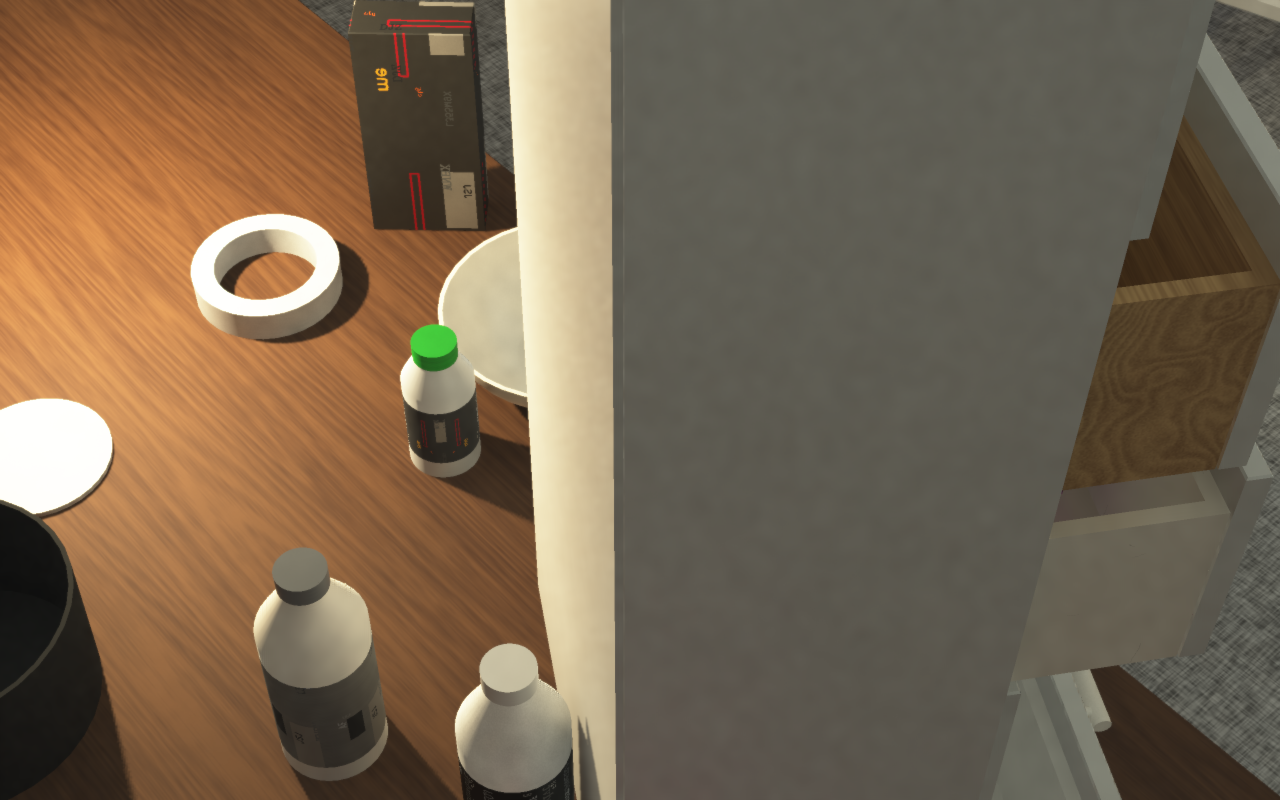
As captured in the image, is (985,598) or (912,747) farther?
(912,747)

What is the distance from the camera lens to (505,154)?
9.046ft

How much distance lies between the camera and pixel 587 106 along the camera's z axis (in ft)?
2.019

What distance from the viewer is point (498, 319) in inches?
54.16

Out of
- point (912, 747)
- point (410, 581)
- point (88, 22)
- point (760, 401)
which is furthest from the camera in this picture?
point (88, 22)

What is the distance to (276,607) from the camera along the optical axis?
1.041 metres

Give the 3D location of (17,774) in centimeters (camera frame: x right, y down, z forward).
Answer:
(-36.6, 22.0, 111.0)

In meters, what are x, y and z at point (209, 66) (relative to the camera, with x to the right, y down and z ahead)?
(-0.362, -0.280, 1.588)

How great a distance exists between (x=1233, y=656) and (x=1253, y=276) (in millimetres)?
1596

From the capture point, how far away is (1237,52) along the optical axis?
2.929m

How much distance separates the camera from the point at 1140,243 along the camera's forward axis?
2.572 ft

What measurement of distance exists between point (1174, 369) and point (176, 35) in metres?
1.128

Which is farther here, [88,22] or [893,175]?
[88,22]

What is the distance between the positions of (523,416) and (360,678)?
30.2cm

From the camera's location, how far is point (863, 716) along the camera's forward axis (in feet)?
2.730

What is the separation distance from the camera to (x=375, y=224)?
1450mm

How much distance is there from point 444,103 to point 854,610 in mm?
701
